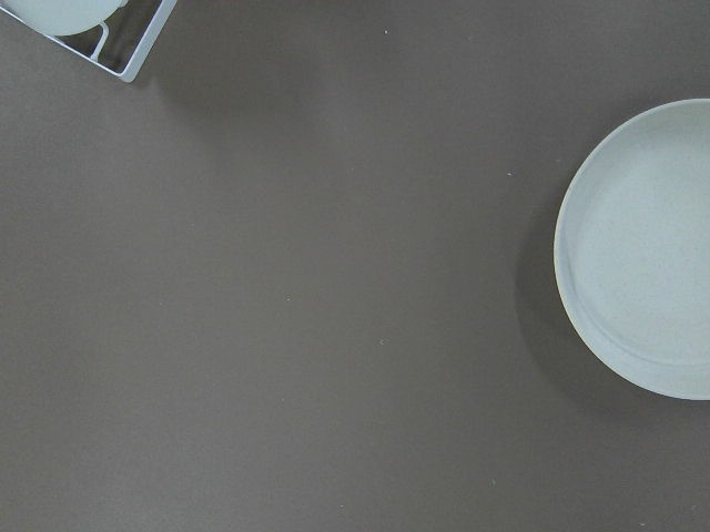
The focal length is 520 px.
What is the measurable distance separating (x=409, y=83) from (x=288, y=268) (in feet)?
0.516

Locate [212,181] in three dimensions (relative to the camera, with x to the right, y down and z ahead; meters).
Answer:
(-0.102, -0.063, 0.370)

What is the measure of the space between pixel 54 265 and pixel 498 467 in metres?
0.351

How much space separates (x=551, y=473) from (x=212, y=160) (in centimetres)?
33.1

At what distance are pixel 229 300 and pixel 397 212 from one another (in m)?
0.137

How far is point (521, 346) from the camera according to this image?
0.368 metres

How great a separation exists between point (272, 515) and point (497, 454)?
168mm

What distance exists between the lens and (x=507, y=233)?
36.7 centimetres

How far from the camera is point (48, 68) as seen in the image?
371 millimetres

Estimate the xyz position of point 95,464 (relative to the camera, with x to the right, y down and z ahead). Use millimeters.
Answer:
(-189, 143, 374)

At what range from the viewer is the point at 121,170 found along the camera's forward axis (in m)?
0.371

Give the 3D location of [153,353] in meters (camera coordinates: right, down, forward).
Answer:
(-0.146, 0.061, 0.372)

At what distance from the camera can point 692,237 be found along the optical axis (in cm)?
35.9

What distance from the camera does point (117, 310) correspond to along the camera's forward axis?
37.2 cm

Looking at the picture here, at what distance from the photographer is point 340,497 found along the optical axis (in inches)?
14.63

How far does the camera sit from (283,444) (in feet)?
1.219

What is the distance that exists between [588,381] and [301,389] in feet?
0.673

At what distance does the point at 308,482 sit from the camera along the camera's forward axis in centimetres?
37.2
